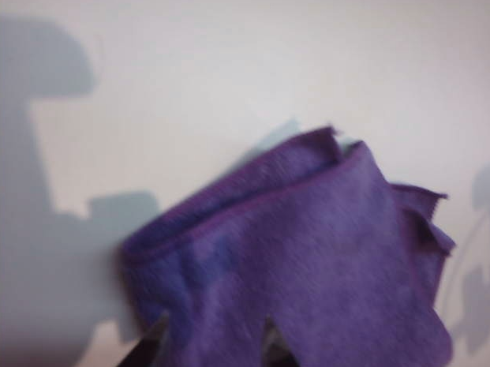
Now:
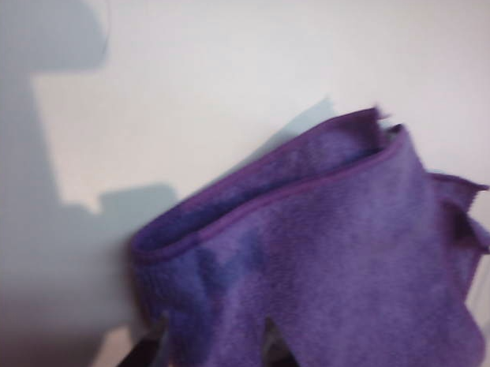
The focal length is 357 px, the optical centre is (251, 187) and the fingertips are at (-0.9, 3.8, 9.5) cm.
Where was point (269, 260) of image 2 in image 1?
[244, 262]
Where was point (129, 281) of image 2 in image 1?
[119, 281]
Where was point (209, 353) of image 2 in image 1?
[192, 347]
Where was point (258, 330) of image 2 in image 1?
[237, 327]
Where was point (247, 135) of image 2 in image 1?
[222, 152]
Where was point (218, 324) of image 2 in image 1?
[200, 320]
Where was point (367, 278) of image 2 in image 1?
[334, 278]
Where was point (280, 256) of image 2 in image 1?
[254, 258]
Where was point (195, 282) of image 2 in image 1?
[178, 281]
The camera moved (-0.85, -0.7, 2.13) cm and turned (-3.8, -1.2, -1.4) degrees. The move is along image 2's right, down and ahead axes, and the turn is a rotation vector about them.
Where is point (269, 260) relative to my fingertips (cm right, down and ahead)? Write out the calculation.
Match in image 1: (244, 262)
Lens distortion: small
Corrected for the turn = (244, 262) rotated by (3.8, 1.2, 1.4) degrees = (250, 237)
Disparity in y = 237 - 260 = -23 px
Pixels from centre = 237 - 187 = 50 px
Depth = (focal length × move down - pixels from centre × move ahead) / disparity = (357 × (-0.7) - 50 × 2.13) / (-23) = (-249.9 - 106.5) / (-23) = -356.4 / (-23) = 15.5 cm
Right of the camera = (x - centre x) × depth / focal length = (269 - 251) × 15.5 / 357 = 0.8 cm
Down from the camera = (y - centre y) × depth / focal length = (260 - 187) × 15.5 / 357 = 3.2 cm
From the fingertips = (right, down, depth) - fingertips = (0.8, 3.2, 15.5) - (-0.9, 3.8, 9.5) = (1.7, -0.6, 6.0) cm
Between the fingers? no
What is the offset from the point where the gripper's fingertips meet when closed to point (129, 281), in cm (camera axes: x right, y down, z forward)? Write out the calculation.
Match in image 1: (119, 281)
Lens distortion: small
Corrected for the turn = (119, 281) rotated by (3.8, 1.2, 1.4) degrees = (127, 252)
Disparity in y = 252 - 281 = -29 px
Pixels from centre = 252 - 187 = 65 px
Depth = (focal length × move down - pixels from centre × move ahead) / disparity = (357 × (-0.7) - 65 × 2.13) / (-29) = (-249.9 - 138.45) / (-29) = -388.35 / (-29) = 13.4 cm
Right of the camera = (x - centre x) × depth / focal length = (129 - 251) × 13.4 / 357 = -4.6 cm
Down from the camera = (y - centre y) × depth / focal length = (281 - 187) × 13.4 / 357 = 3.5 cm
From the fingertips = (right, down, depth) - fingertips = (-4.6, 3.5, 13.4) - (-0.9, 3.8, 9.5) = (-3.7, -0.3, 3.9) cm
Between the fingers? no
